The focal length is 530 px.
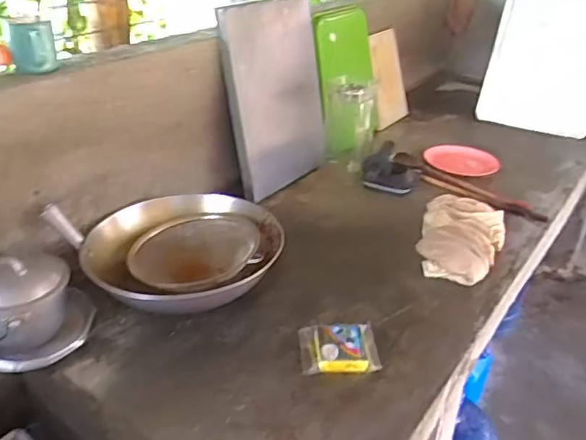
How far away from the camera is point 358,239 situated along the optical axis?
3.832 feet

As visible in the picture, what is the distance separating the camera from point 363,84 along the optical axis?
1.310m

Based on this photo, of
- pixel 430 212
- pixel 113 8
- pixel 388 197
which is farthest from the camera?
pixel 388 197

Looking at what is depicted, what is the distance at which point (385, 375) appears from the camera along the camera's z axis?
2.813 feet

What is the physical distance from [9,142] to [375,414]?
70.6cm

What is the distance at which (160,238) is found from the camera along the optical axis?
1.069 m

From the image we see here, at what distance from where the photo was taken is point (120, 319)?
0.921m

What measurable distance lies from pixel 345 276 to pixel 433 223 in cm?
22.3

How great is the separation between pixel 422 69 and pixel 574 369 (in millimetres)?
1122

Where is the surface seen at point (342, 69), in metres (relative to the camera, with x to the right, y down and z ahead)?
(0.129, -0.402, 1.435)

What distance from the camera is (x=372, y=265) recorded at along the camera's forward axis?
42.91 inches

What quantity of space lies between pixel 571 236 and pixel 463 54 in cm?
80.3

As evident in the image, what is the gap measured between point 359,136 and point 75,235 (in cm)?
70.7

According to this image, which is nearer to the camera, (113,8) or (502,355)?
(113,8)

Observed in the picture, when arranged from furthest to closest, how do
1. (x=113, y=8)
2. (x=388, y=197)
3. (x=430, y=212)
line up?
(x=388, y=197), (x=430, y=212), (x=113, y=8)

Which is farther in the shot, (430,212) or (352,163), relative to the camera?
(352,163)

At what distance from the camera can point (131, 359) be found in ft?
2.777

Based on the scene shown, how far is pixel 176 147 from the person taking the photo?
3.687 feet

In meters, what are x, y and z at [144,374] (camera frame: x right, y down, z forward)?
(-0.234, 0.242, 0.825)

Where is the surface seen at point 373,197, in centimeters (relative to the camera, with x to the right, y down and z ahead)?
(19.0, -5.5, 131.0)

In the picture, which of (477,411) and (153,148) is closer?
(153,148)

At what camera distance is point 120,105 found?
96.6 centimetres

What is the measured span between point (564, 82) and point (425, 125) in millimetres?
418
